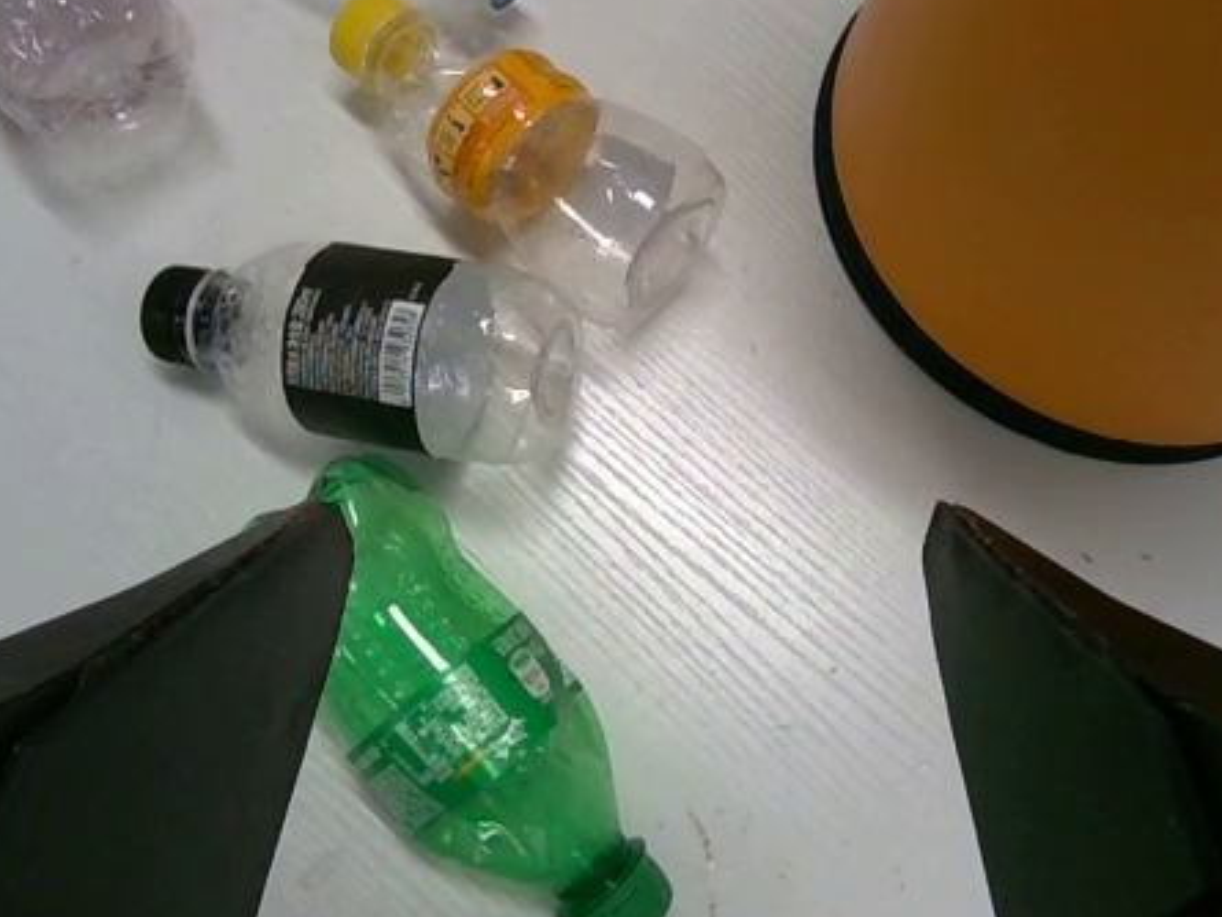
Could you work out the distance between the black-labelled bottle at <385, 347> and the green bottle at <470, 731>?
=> 10.8 centimetres
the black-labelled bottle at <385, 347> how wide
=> 5.6 centimetres
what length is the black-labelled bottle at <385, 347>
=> 13.8 centimetres
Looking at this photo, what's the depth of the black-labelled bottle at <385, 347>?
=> 30.3 centimetres
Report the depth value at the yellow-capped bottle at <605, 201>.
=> 33.5 centimetres
